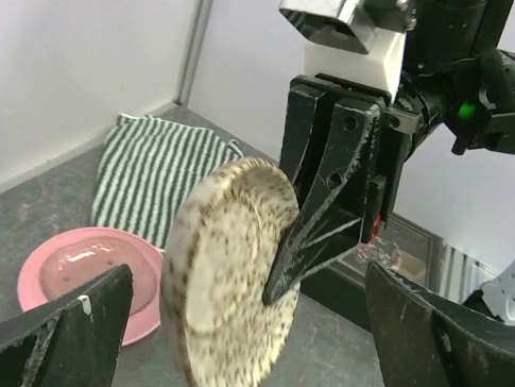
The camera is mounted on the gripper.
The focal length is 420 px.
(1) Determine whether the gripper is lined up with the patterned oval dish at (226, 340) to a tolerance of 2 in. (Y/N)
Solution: N
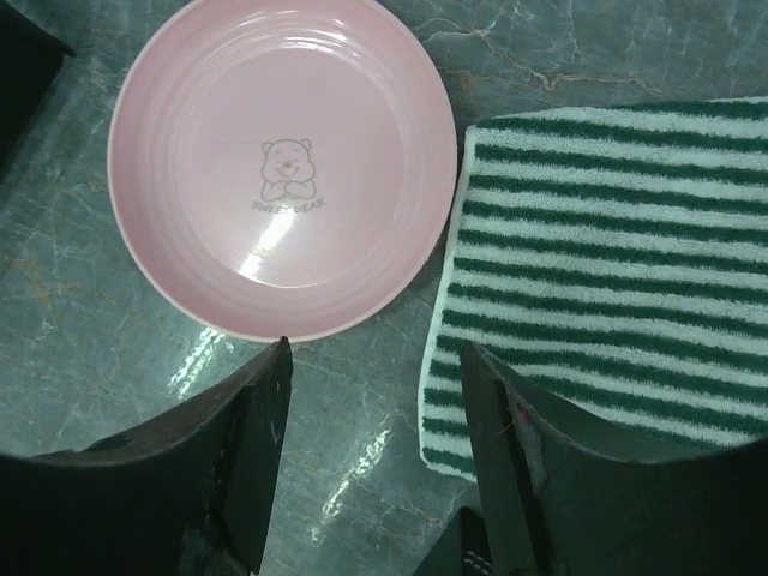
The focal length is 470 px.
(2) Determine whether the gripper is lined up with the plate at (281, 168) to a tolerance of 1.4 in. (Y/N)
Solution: N
